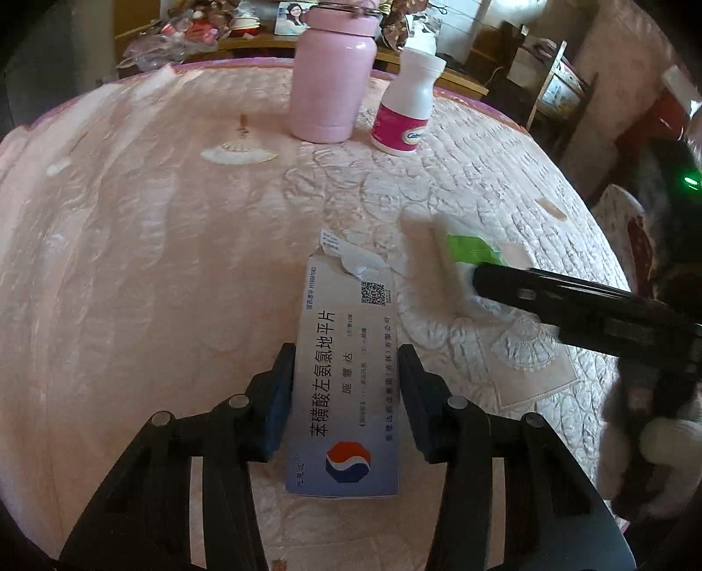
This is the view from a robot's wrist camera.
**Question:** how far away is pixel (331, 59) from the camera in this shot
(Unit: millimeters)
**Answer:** 153 mm

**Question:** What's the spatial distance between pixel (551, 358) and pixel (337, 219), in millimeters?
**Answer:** 190 mm

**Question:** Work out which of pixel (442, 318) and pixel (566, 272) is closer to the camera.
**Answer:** Pixel (442, 318)

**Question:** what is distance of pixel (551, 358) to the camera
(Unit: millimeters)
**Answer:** 156 mm

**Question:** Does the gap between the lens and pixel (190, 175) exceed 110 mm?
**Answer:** Yes

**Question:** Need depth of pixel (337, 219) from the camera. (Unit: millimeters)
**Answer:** 178 mm

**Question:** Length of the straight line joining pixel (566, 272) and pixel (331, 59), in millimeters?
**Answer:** 298 mm

